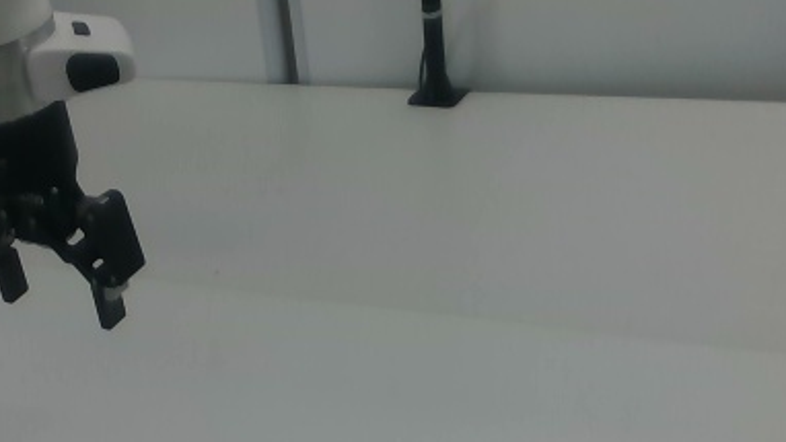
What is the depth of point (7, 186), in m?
0.80
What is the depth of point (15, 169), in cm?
79.4
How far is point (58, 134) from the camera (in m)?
0.80
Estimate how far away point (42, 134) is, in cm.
79.0
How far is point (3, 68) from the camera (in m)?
0.75
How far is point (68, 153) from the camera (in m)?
0.82
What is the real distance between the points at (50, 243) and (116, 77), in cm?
12.6
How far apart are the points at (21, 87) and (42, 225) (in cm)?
10.4
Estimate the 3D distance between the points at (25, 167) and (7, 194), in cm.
2.3
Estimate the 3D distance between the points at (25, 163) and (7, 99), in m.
0.05
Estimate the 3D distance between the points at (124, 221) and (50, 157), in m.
0.06
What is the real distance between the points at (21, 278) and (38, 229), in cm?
9.8
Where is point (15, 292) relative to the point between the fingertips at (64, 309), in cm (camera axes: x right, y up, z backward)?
-3.9, 1.3, -1.6
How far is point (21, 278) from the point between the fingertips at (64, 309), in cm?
4.6
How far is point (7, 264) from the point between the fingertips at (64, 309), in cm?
5.3
